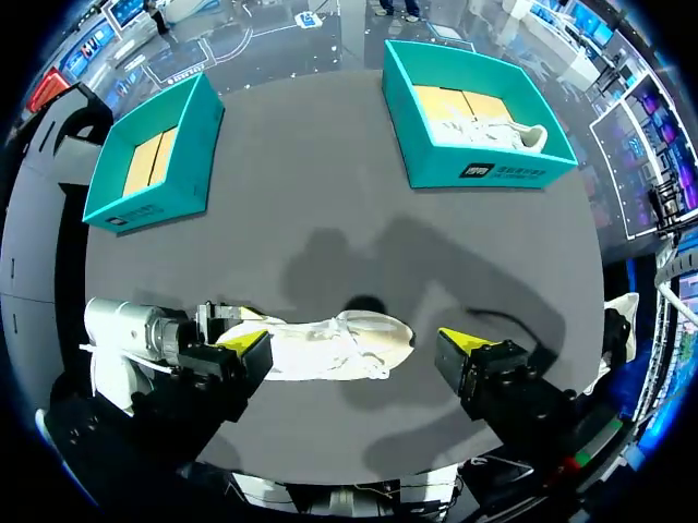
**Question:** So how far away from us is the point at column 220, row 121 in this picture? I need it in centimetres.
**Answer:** 43.7

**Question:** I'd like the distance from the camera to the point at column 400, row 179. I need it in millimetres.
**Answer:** 410

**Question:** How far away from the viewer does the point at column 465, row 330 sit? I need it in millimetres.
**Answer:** 365

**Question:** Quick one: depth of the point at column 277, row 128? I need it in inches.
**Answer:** 16.9

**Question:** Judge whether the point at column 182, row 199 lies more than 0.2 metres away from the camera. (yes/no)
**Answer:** yes

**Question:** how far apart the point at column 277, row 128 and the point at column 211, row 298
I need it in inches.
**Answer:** 14.7

